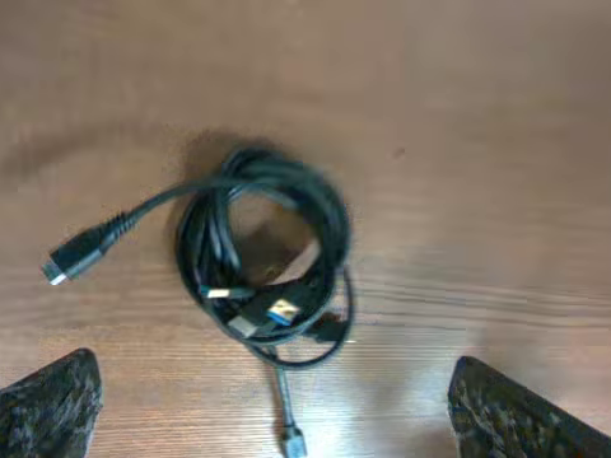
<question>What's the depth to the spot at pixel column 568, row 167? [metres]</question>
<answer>around 0.383 metres</answer>
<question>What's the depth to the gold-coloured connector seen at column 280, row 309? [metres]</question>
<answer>around 0.264 metres</answer>
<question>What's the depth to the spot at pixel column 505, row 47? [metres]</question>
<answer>around 0.361 metres</answer>
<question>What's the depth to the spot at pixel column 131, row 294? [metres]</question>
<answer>around 0.257 metres</answer>
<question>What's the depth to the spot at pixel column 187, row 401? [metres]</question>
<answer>around 0.268 metres</answer>
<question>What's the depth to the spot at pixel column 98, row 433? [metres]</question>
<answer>around 0.250 metres</answer>
